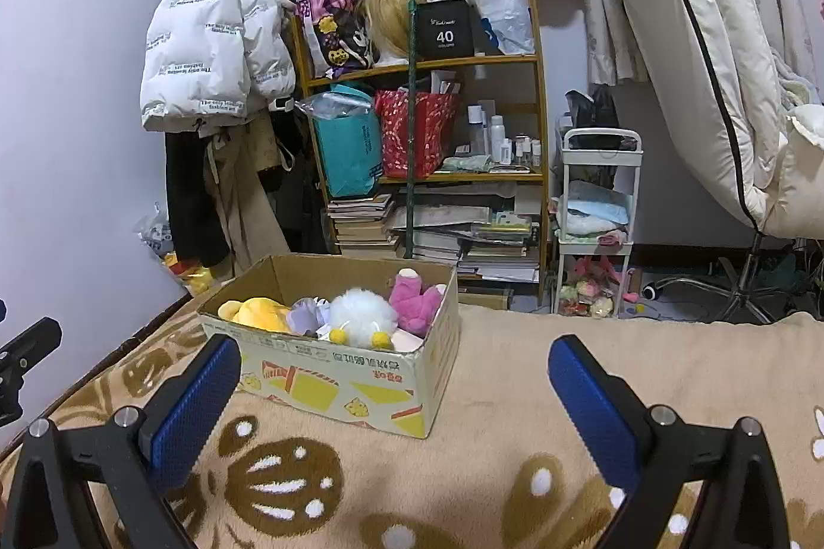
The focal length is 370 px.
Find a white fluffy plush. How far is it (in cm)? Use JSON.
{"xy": [361, 313], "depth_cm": 31.0}
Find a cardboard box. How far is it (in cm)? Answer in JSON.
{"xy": [368, 388], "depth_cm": 28.8}
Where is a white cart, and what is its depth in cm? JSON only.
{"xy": [573, 157], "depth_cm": 74.2}
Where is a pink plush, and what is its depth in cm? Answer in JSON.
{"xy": [418, 310], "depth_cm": 36.0}
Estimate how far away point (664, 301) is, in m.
0.948
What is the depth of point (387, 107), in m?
0.996
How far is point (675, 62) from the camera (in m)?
0.550
